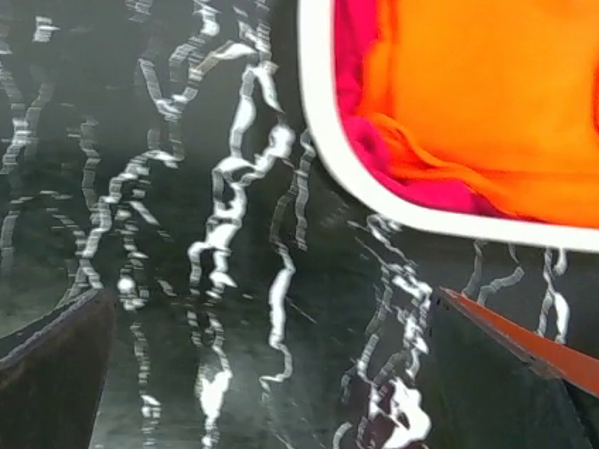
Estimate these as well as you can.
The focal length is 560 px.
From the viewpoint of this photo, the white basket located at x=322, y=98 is 276 millimeters away.
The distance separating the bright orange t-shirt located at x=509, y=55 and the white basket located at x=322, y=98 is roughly 144 millimeters.
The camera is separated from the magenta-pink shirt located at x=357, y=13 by 350 millimeters.
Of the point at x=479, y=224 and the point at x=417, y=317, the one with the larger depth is the point at x=417, y=317.
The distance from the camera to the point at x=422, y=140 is 339 millimeters.
